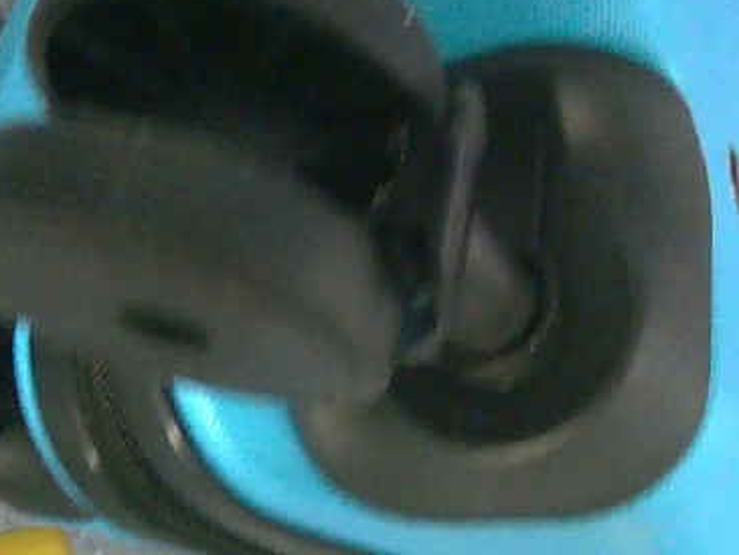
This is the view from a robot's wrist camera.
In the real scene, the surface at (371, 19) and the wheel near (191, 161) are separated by 29 millimeters, point to point.
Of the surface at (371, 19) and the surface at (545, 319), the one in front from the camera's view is the surface at (371, 19).
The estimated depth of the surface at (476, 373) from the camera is 129 millimeters.
